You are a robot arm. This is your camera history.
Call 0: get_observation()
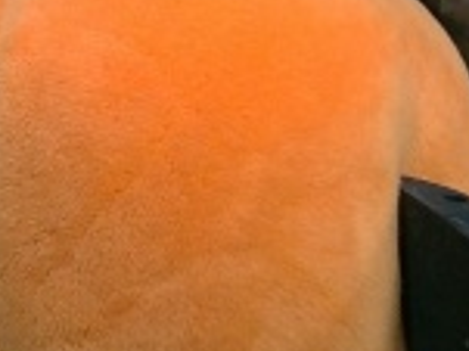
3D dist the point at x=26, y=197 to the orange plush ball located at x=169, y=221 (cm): 1.7
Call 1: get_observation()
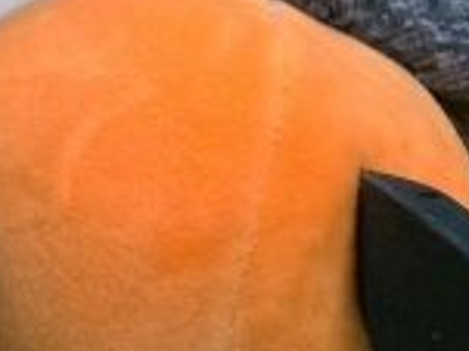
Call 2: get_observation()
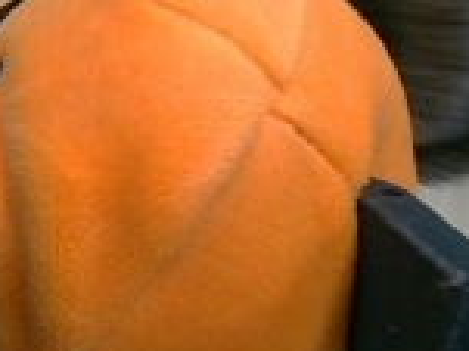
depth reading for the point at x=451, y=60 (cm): 16.1
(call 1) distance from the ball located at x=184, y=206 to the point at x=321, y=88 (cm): 2.7
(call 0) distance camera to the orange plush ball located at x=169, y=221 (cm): 8.0
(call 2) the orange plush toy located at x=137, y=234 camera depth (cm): 8.2
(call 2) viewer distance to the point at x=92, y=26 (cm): 8.9
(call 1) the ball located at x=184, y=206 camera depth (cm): 8.7
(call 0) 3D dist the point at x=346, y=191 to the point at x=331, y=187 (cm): 0.2
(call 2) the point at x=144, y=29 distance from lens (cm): 8.8
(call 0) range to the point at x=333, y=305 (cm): 8.4
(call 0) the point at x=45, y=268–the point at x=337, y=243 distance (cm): 3.5
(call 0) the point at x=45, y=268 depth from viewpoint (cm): 7.7
